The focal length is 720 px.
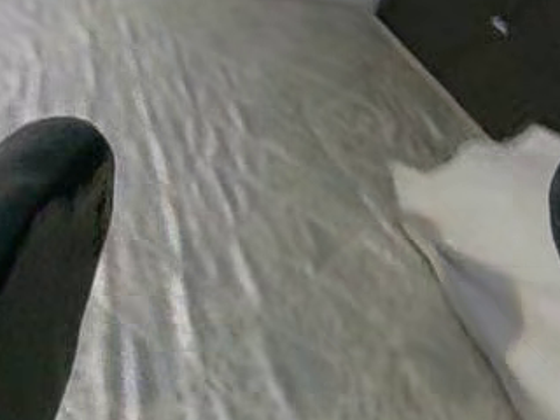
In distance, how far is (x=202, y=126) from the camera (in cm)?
92.2

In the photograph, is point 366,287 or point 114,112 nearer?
point 366,287

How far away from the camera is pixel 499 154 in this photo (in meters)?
0.834

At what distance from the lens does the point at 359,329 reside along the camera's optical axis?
702mm

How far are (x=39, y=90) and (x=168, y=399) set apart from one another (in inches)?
18.94

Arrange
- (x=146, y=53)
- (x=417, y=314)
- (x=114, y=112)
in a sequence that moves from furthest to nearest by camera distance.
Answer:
(x=146, y=53)
(x=114, y=112)
(x=417, y=314)

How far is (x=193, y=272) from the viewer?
695 mm

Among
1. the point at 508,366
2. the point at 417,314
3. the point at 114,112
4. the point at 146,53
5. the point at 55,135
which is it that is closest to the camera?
the point at 55,135

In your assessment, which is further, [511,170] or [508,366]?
[511,170]

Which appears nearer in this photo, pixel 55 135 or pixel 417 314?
pixel 55 135

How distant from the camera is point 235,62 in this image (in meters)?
1.114

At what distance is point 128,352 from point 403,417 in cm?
24.0

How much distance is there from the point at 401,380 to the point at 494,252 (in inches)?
6.29

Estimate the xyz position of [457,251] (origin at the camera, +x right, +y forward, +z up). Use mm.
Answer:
(186, 747, -41)

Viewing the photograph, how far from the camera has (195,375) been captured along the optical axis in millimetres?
598

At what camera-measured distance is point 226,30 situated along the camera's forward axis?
3.978 feet

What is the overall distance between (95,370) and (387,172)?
0.526 metres

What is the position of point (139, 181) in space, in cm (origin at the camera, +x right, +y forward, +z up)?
(-15.6, 78.6, 3.4)

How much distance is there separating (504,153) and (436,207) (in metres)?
0.117

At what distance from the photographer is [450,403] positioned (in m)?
0.660

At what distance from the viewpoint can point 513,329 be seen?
25.88 inches

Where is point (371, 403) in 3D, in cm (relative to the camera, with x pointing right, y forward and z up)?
(7.9, 63.0, -16.4)
